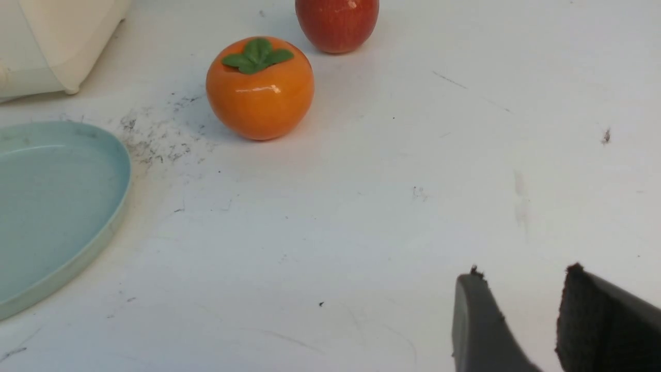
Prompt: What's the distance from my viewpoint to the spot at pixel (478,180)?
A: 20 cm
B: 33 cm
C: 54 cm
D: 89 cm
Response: B: 33 cm

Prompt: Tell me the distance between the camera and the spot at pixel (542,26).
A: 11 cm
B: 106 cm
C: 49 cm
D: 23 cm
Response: C: 49 cm

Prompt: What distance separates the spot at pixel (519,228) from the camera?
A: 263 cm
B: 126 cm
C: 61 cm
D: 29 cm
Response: D: 29 cm

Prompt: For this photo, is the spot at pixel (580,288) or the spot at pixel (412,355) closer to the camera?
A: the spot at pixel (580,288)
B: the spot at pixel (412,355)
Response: A: the spot at pixel (580,288)

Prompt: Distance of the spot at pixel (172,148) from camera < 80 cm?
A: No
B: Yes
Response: B: Yes

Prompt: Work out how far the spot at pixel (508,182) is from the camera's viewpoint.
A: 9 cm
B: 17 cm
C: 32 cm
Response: C: 32 cm

